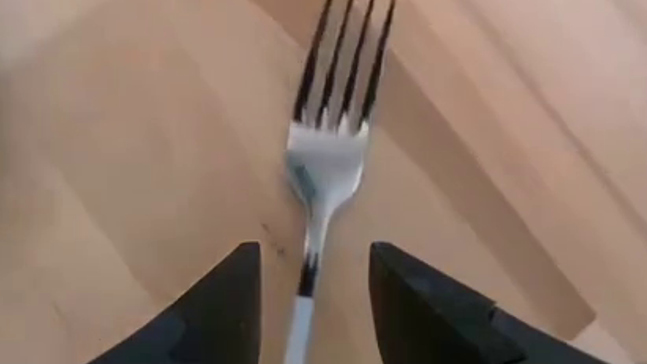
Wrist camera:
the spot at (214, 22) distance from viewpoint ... 14.7 cm.
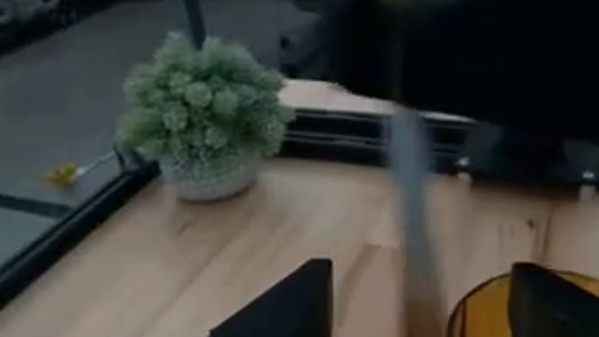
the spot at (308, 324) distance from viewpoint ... 8.0 cm.
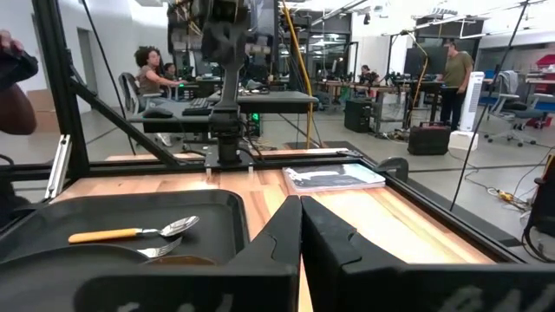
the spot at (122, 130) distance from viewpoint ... 69.8 cm.
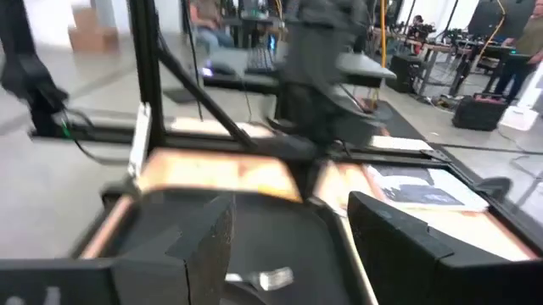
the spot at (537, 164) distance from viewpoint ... 277.6 cm.
